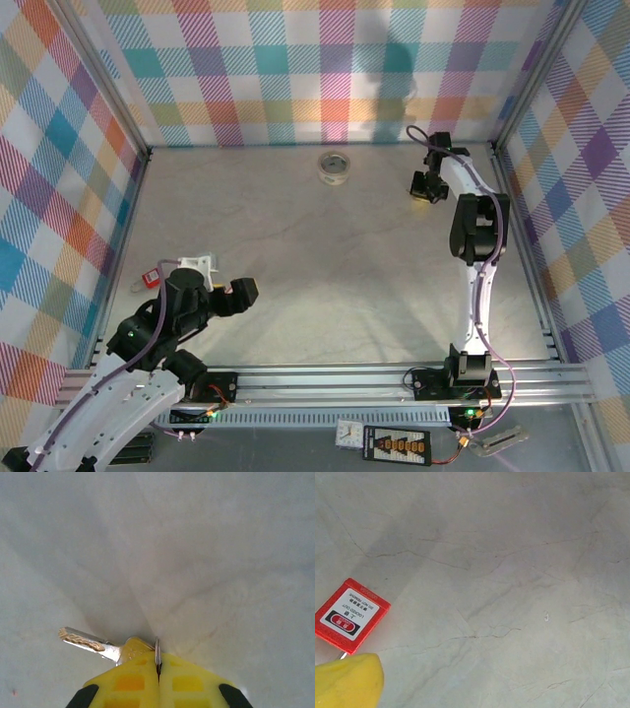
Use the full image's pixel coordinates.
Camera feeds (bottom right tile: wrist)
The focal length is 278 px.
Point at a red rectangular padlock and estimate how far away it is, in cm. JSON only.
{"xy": [348, 616], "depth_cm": 20.2}
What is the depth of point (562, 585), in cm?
33.6
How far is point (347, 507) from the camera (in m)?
0.244
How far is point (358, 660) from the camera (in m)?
0.082
